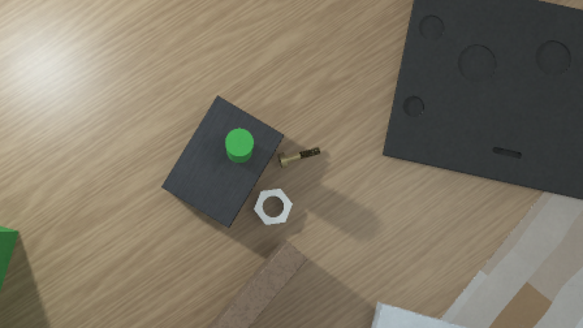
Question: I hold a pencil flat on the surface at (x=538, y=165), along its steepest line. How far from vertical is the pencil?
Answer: 90°

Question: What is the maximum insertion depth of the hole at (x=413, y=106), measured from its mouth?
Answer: 5 mm

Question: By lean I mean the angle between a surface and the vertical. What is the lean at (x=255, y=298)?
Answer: 90°

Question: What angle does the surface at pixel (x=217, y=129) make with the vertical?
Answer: 90°

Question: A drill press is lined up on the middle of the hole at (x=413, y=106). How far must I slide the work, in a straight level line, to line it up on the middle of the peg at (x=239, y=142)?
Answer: 176 mm

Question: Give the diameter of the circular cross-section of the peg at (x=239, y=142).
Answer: 23 mm

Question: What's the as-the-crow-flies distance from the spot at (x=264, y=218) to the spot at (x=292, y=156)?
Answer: 65 mm

